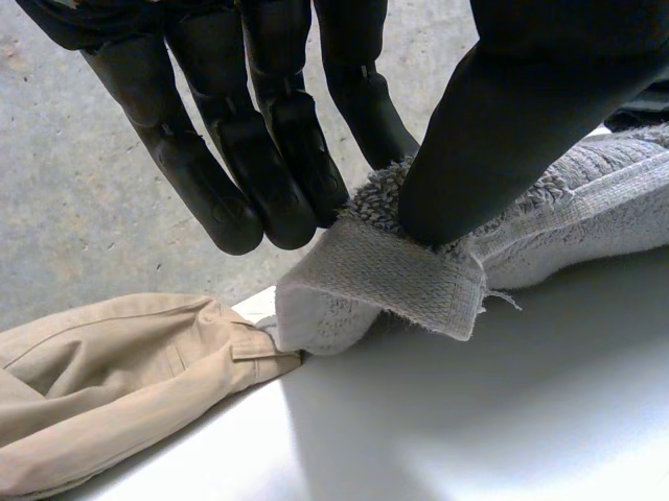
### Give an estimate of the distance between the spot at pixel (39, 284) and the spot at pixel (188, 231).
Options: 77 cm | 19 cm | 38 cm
19 cm

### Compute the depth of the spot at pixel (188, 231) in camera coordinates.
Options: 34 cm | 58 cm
58 cm

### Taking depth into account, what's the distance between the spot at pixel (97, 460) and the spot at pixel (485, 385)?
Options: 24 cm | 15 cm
24 cm

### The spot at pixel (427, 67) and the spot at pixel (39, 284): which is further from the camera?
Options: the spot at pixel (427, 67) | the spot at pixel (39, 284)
the spot at pixel (427, 67)

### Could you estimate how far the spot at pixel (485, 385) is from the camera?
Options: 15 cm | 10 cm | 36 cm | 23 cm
23 cm

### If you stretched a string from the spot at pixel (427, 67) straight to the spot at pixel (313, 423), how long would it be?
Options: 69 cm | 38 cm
69 cm

